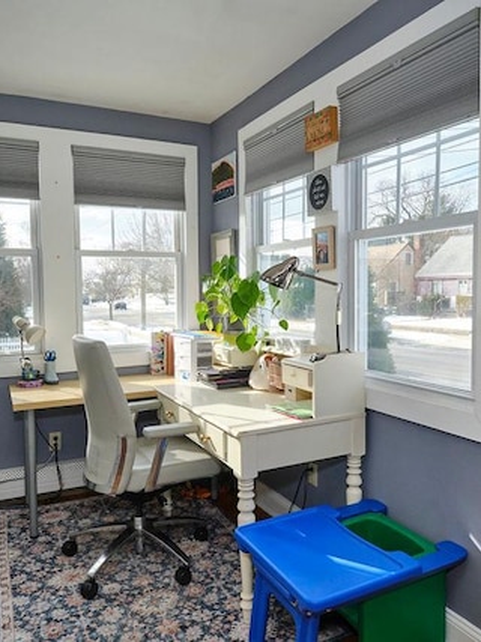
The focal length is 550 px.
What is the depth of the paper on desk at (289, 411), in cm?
225.2
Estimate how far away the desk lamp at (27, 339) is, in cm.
314.3
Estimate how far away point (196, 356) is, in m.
3.006
